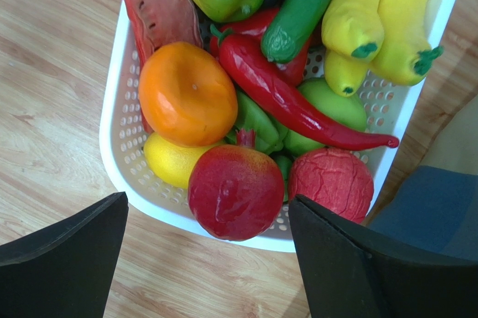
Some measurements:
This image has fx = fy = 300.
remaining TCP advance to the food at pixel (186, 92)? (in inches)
3.8 inches
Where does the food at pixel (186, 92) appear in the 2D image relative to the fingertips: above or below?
Above
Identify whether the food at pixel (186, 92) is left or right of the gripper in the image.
Left
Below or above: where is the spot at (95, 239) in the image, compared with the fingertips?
Below
